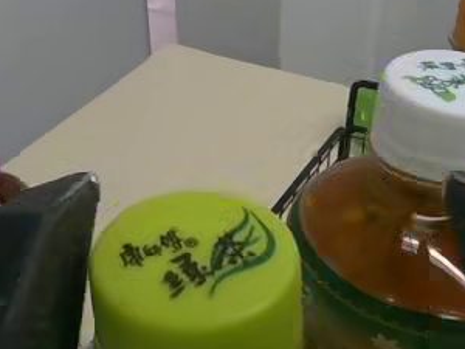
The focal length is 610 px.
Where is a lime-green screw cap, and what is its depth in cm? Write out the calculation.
Position in the image: (196, 272)
Edge pixels: (94, 311), (299, 304)
Apparent size = sqrt((299 - 94)^2 + (311 - 304)^2) = 205 px
Physical size ≈ 2.6 cm
Distance from the camera = focal length * physical size / apparent size = 610 * 2.6 / 205 = 7.7 cm
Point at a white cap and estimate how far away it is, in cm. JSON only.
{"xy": [454, 107], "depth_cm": 11.2}
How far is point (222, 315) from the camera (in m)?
0.072
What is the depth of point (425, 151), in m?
0.117
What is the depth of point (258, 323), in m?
0.073
